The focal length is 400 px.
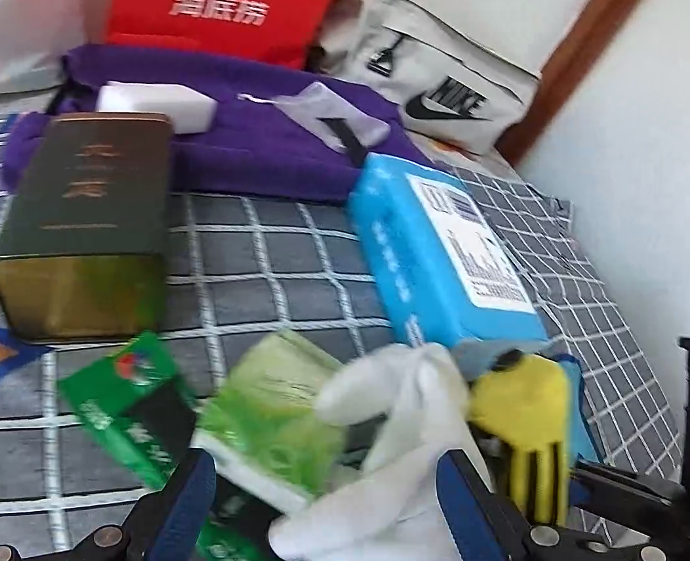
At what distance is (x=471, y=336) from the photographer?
20.1cm

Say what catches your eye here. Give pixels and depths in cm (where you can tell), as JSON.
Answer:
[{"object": "white glove", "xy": [385, 474]}, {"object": "checked bed cover", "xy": [267, 263], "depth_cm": 25.1}, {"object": "Nike bag", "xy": [431, 73], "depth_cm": 46.0}, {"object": "purple cloth", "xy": [253, 125], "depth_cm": 35.2}, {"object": "blue tissue pack", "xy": [437, 250], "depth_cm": 23.3}, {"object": "green-and-white tissue pack", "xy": [267, 422], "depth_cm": 14.6}]

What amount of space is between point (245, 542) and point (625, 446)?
354 mm

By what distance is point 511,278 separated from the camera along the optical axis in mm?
256

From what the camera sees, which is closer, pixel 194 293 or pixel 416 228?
pixel 194 293

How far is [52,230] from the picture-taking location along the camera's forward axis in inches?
5.06

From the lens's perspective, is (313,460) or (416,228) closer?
(313,460)

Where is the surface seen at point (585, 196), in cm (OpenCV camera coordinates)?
(44.3, -17.5, 64.6)

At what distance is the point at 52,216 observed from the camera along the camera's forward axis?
0.133 meters

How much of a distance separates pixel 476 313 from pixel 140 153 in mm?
195

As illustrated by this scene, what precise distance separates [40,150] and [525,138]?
0.815m

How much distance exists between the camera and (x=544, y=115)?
69.7 centimetres

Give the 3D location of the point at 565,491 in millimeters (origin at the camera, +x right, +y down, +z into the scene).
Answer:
(81, 72, 115)

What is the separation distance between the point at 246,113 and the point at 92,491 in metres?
0.345

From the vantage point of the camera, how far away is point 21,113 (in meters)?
0.252

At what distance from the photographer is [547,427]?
0.115 m

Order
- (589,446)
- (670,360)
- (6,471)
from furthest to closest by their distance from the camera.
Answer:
(670,360) → (589,446) → (6,471)

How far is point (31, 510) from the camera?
0.104 m
